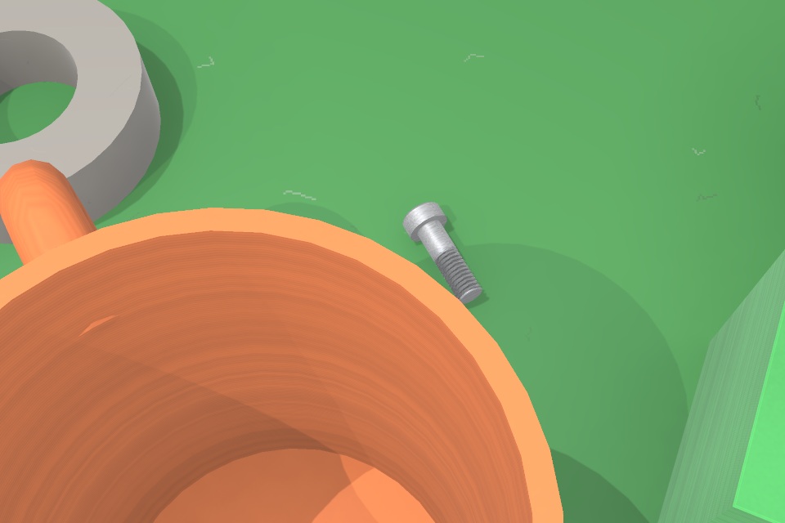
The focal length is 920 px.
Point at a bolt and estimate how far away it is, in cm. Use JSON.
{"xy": [441, 249], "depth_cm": 20.1}
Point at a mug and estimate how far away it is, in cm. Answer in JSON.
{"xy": [246, 376], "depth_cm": 14.6}
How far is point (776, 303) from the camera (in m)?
0.151
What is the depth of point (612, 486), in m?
0.184
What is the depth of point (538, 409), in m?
0.192
